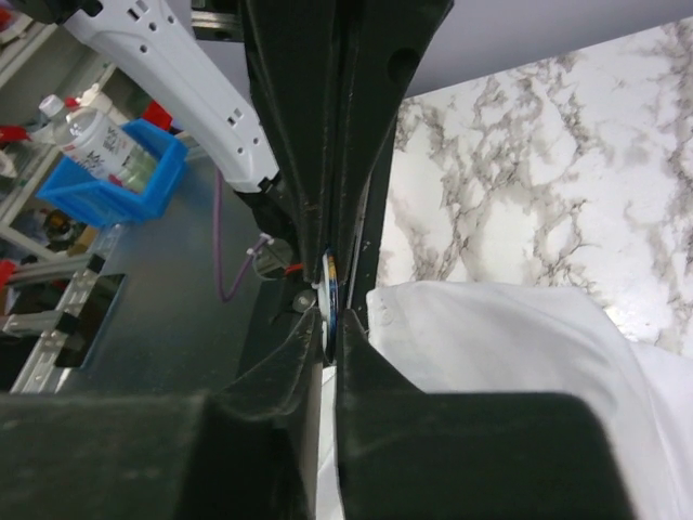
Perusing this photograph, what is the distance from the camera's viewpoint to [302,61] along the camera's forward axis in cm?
10.1

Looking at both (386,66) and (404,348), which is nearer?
(386,66)

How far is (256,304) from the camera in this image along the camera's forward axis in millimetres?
546

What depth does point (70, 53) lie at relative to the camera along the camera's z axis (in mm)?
2136

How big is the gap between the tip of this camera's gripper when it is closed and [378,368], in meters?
0.060

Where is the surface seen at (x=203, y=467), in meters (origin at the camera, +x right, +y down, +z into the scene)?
(-0.012, 0.017, 0.036)

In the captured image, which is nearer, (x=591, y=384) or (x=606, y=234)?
(x=591, y=384)

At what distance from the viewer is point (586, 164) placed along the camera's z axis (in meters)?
0.446

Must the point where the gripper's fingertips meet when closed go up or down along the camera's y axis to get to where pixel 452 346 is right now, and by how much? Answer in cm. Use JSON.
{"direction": "down", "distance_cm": 3.3}

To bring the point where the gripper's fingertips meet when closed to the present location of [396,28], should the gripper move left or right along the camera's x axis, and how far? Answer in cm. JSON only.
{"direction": "right", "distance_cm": 1.7}

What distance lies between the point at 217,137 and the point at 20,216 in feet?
7.136

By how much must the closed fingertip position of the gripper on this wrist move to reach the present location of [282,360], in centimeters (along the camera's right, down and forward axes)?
(-0.9, 0.3, -5.2)

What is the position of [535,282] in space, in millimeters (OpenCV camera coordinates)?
(177, 19, 403)

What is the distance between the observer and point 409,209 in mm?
521

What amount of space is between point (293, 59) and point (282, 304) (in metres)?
0.442

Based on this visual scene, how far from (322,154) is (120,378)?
0.592 m

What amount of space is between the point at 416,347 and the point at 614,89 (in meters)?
0.424

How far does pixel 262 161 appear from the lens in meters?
0.414

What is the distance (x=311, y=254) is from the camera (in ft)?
0.463

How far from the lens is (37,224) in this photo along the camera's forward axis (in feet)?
6.745

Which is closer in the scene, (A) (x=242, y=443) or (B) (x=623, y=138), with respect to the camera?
(A) (x=242, y=443)

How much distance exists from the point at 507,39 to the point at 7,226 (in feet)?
6.242

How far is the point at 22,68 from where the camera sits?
76.93 inches

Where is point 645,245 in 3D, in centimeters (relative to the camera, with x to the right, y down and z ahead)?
(26.5, -1.5, 37.6)

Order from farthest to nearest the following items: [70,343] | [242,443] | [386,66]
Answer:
[70,343] > [386,66] > [242,443]

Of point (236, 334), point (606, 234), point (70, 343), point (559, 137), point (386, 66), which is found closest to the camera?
point (386, 66)

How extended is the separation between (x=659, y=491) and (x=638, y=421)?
1.59 inches
